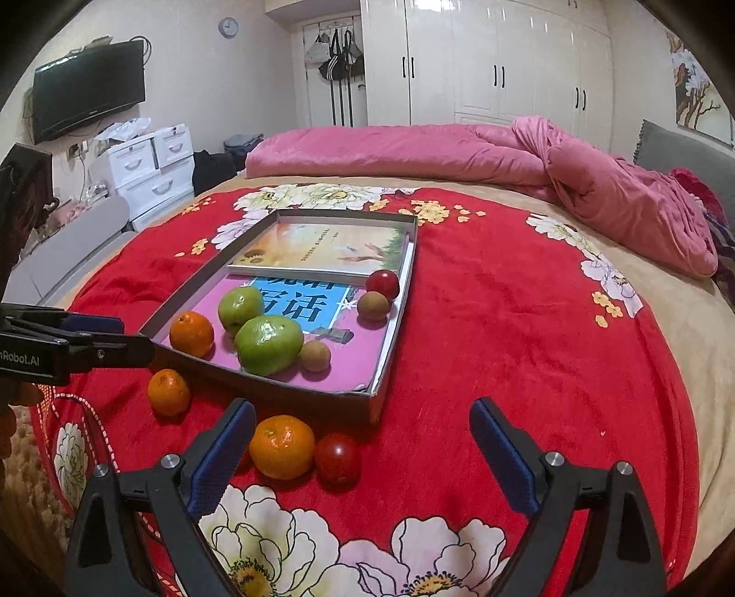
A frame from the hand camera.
[request] Give the depth of point column 183, row 484 relative to the camera. Answer in meters. A rough figure will do.
[reply] 0.06 m
[request] Figure out the depth difference between point column 448, row 121 and the closer cherry tomato at column 338, row 457
Answer in meters. A rough figure will do.
[reply] 1.86 m
[request] Point column 452, row 537 is less than 0.2 m from camera, true?
[reply] Yes
